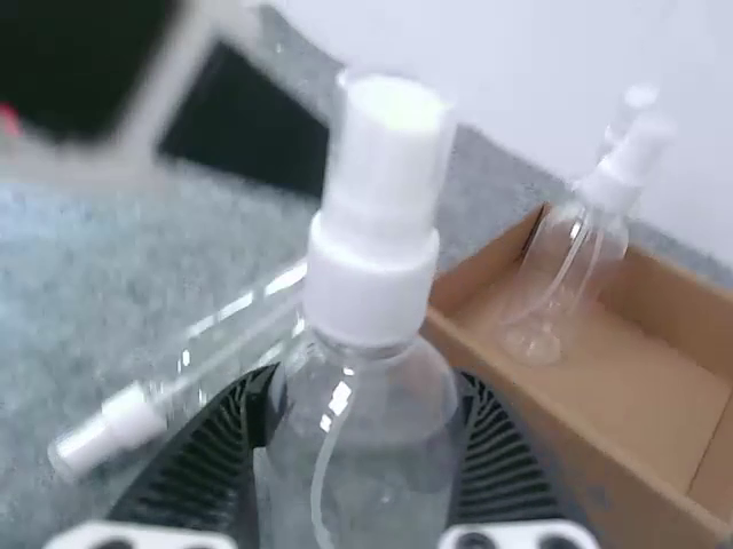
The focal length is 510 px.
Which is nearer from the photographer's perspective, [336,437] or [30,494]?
[336,437]

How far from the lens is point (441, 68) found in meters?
0.51

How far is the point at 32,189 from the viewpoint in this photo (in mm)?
326

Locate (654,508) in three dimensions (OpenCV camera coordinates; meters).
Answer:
(0.109, 0.092, 0.203)

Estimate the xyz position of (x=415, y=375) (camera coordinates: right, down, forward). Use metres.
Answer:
(0.008, 0.020, 0.104)

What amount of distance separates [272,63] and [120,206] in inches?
10.72

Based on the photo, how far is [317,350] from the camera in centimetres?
10.5

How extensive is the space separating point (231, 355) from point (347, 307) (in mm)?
196

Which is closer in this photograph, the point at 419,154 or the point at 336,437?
the point at 419,154

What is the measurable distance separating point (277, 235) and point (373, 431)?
10.05 inches

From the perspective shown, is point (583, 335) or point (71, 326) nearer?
point (71, 326)

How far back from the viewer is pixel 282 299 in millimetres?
301

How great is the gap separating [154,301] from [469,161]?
302 mm

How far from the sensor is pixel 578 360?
11.92 inches

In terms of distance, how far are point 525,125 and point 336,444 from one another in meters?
0.44

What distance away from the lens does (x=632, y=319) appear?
1.095 feet

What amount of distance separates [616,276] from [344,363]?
0.28m

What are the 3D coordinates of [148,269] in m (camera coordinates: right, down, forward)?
(-0.132, -0.004, 0.299)

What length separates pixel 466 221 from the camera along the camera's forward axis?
1.307ft

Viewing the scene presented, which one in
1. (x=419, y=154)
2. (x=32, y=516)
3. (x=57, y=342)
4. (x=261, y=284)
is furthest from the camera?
(x=261, y=284)

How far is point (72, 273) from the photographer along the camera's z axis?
0.29 meters

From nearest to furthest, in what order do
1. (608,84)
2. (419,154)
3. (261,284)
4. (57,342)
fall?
(419,154), (57,342), (261,284), (608,84)

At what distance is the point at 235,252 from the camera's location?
0.32 meters
